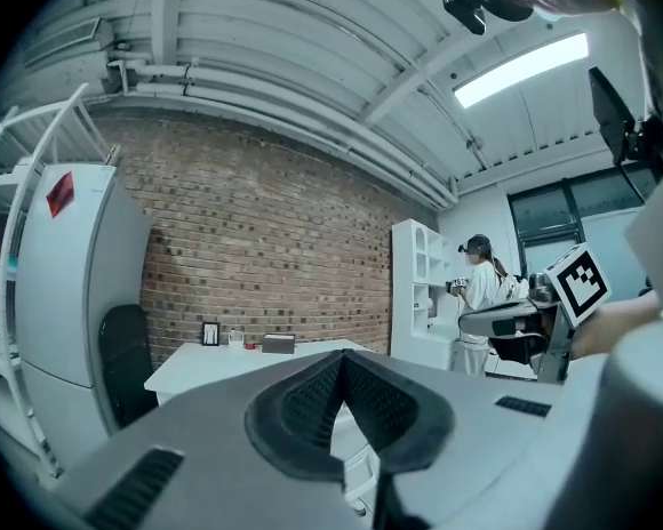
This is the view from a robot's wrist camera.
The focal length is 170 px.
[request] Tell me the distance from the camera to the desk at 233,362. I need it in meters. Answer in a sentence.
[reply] The depth is 0.74 metres.
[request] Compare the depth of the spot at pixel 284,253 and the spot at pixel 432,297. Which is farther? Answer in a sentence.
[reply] I'd go with the spot at pixel 432,297.
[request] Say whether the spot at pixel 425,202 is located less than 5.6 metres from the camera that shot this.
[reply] yes
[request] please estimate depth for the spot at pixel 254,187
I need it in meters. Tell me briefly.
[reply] 1.18 metres.
